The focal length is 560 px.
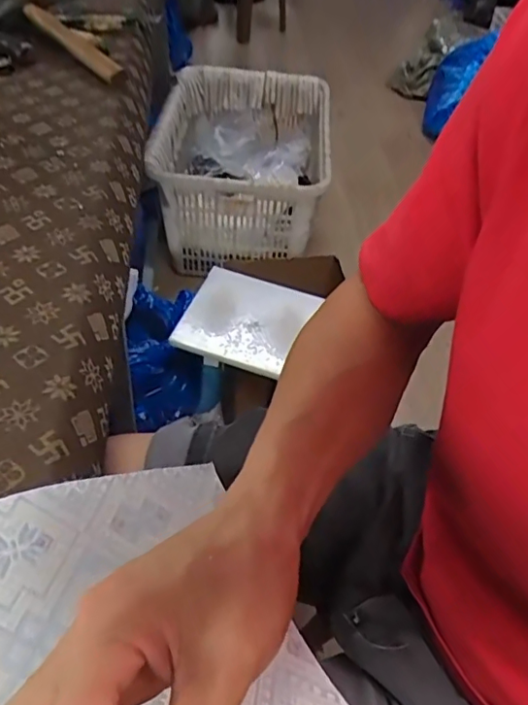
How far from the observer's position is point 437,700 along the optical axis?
375mm

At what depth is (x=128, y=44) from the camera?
810 mm

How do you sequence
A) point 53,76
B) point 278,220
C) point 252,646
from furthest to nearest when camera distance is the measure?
point 278,220 → point 53,76 → point 252,646

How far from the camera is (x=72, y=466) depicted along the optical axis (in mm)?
351

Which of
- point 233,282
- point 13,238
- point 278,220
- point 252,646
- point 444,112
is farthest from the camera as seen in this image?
point 444,112

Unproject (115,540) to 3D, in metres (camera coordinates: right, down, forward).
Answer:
(-0.087, 0.110, 0.327)

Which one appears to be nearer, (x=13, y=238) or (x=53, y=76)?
(x=13, y=238)

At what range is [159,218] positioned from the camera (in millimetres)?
1547

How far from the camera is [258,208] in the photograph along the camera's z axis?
1.408 m

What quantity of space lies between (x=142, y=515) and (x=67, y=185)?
1.129ft

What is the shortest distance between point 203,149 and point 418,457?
160.3 centimetres

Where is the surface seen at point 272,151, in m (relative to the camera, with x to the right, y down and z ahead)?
(0.027, -0.662, 1.831)

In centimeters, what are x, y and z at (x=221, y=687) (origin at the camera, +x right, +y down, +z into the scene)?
(-1.5, 11.8, 19.7)

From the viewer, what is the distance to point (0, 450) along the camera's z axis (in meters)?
0.340

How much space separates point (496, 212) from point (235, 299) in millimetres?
735

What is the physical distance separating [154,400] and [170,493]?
693 mm

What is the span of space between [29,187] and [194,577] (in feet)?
1.459

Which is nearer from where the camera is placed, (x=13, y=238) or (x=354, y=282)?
(x=354, y=282)

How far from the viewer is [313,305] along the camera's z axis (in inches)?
39.93

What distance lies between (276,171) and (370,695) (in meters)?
1.615

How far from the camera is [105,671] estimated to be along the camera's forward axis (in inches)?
7.19

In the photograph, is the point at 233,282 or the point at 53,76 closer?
the point at 53,76

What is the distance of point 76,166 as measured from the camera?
563 millimetres
